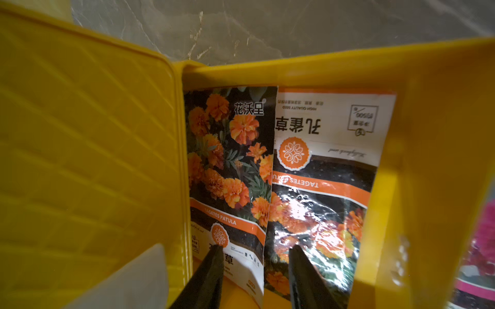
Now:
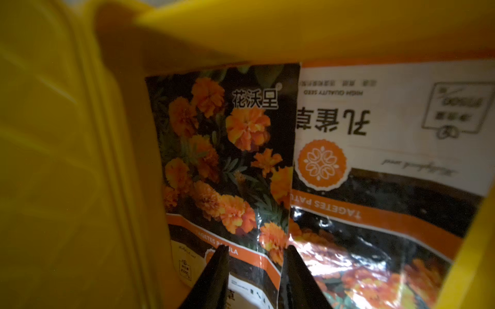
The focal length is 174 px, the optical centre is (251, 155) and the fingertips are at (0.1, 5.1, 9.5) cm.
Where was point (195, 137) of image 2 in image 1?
[207, 135]
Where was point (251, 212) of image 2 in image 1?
[246, 190]
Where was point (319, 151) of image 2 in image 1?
[292, 144]
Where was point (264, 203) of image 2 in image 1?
[255, 182]
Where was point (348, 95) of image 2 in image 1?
[308, 110]
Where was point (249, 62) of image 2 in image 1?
[245, 85]
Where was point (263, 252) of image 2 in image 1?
[255, 221]
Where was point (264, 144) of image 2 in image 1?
[255, 139]
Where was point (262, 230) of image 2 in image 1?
[254, 203]
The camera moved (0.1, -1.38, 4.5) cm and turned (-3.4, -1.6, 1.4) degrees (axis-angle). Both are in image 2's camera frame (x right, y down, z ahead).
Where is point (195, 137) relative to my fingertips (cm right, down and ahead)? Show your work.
Match in image 1: (207, 135)
Lens distortion: small, but non-square pixels can throw off triangulation
Depth by eye ≈ 12.1 cm
Right of the camera = (x - centre x) * depth / focal length = (195 - 251) * 12.1 / 174 = -3.9 cm
Down from the camera = (y - centre y) * depth / focal length = (137 - 155) * 12.1 / 174 = -1.3 cm
From the fingertips = (right, down, depth) - fingertips = (-3.9, -1.3, 12.1) - (0.1, 5.1, 9.5) = (-4.0, -6.4, 2.6) cm
Would closing now pinch that exact spot? no
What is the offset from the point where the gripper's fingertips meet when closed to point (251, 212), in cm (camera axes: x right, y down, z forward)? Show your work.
Match in image 1: (246, 190)
Lens distortion: small
With the camera's turn undone = (246, 190) rotated by (3.4, 1.6, -1.4) degrees = (252, 179)
Parallax in y = 179 - 212 = -33 px
Pixels from centre = 179 - 155 = 24 px
Depth = (focal length * move down - pixels from centre * move ahead) / parallax = (174 * (-1.38) - 24 * 4.5) / (-33) = (-240.12 - 108) / (-33) = -348.12 / (-33) = 10.5 cm
Right of the camera ≈ 0.0 cm
Down from the camera ≈ 3.2 cm
From the fingertips = (right, down, depth) - fingertips = (0.0, 3.2, 10.5) - (0.1, 5.1, 9.5) = (-0.1, -1.9, 1.0) cm
Would closing now pinch that exact spot? no
